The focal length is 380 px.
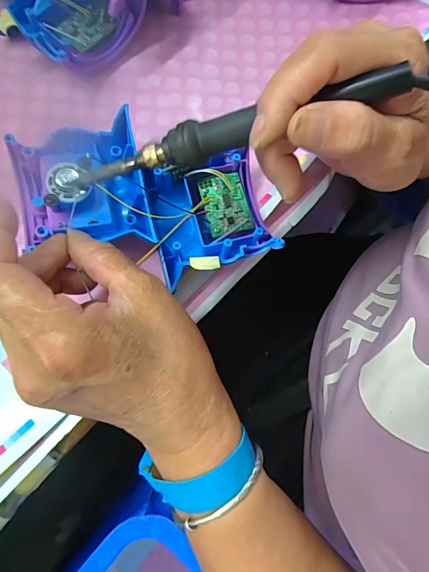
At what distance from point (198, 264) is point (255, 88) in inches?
6.61

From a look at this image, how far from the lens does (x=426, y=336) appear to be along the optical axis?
0.207 m

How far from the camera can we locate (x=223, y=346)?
0.361 meters

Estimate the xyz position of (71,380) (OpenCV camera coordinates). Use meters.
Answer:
(-0.059, 0.039, 0.161)

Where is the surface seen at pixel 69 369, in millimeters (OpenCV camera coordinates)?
(-59, 34, 157)

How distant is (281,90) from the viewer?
15.3 centimetres

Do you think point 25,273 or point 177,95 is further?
point 177,95

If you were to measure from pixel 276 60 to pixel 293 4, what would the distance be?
57 mm

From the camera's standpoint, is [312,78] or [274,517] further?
[274,517]

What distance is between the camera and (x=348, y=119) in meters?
0.155

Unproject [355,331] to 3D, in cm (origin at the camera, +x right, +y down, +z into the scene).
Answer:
(10.1, 3.3, 26.8)

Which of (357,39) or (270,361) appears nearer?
(357,39)

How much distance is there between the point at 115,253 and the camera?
206 mm

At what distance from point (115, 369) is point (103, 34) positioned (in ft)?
0.849

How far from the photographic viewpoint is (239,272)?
0.898 ft

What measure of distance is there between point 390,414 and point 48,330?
165 millimetres

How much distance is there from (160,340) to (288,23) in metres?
0.296

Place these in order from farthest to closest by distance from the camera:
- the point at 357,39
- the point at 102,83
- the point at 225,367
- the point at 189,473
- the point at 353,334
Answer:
the point at 225,367
the point at 102,83
the point at 353,334
the point at 189,473
the point at 357,39

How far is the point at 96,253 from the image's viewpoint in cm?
20.4

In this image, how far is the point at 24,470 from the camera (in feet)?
0.774

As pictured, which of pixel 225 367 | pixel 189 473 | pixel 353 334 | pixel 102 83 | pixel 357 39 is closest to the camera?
pixel 357 39

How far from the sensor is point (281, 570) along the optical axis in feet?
0.663

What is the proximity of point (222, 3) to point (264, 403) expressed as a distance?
35.8cm
